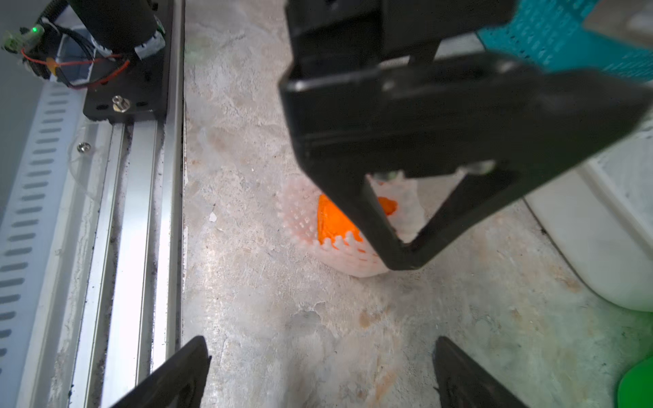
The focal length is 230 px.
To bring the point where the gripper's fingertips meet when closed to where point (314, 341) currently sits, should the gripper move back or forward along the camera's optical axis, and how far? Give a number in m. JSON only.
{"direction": "forward", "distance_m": 0.077}

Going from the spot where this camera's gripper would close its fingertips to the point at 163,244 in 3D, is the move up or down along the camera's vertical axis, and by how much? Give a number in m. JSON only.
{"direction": "up", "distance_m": 0.028}

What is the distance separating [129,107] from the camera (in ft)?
0.752

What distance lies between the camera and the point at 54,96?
237 mm

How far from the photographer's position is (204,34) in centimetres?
29.3

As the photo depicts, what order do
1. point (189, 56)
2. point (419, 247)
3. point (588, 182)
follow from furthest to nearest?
point (189, 56), point (588, 182), point (419, 247)

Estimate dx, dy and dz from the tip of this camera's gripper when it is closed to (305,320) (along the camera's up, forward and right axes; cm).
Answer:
(-2.5, 8.2, -0.9)

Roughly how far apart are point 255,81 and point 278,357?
26.6 centimetres

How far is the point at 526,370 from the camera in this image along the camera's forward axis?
0.174 m

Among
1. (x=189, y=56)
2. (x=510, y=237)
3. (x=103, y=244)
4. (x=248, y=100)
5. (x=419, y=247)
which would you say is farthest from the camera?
(x=189, y=56)

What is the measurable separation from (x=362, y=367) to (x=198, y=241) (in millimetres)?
161

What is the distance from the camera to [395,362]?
0.559 ft

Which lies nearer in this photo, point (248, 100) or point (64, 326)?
point (64, 326)

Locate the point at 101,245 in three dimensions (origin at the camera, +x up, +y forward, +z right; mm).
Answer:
(-23, 189, -178)

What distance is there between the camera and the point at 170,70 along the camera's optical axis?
26.4 centimetres

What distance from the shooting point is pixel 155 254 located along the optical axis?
7.52 inches

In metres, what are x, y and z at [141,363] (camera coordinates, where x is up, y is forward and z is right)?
(-0.098, 0.163, -0.125)

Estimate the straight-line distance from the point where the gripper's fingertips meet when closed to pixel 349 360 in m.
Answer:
0.092

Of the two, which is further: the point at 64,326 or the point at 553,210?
the point at 553,210

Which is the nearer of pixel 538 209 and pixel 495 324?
pixel 495 324

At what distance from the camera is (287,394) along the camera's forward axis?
0.159 m

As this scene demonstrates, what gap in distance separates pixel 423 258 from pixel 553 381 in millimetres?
181

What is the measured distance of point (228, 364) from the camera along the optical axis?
0.164m

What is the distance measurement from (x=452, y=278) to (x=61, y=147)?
37.7 centimetres

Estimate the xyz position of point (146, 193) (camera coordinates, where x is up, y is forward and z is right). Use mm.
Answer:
(20, 209, -155)

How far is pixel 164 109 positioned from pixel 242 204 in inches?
5.21

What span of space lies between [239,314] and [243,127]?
17.2 centimetres
